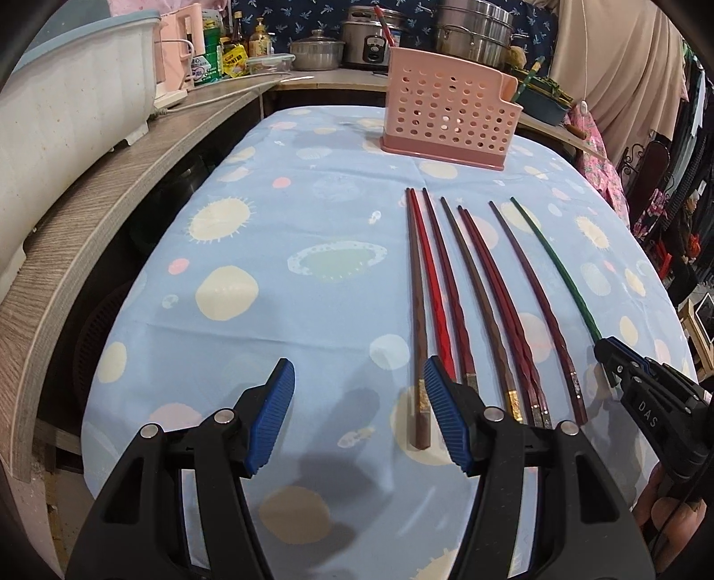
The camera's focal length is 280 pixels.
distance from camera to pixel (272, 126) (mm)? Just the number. 384
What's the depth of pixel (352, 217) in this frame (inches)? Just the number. 9.3
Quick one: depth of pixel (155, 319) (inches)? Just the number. 6.3
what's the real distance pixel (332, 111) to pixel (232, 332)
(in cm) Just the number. 47.4
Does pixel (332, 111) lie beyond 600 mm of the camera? No
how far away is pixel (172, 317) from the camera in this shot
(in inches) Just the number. 6.4
